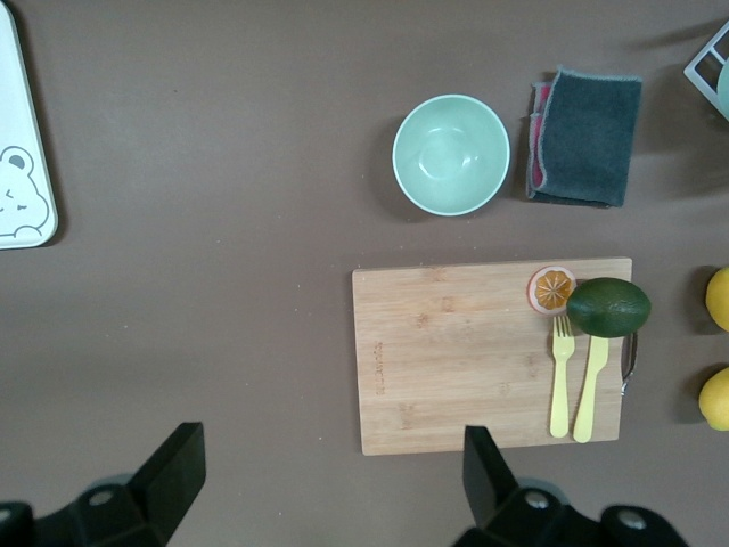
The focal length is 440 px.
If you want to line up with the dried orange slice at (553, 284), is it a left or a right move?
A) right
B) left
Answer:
A
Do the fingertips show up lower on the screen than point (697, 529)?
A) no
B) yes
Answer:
A
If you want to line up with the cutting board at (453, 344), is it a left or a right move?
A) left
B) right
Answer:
B
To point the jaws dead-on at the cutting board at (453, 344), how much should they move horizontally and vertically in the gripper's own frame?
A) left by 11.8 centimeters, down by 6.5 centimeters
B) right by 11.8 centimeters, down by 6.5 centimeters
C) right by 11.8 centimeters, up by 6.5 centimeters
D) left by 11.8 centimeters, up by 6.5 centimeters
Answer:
B
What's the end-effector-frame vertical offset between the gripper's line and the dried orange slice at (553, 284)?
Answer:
Up by 0.9 centimeters.
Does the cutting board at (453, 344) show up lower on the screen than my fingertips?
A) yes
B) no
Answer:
B
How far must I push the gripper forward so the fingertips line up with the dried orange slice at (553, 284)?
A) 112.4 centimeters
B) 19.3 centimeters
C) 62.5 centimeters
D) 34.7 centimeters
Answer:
D
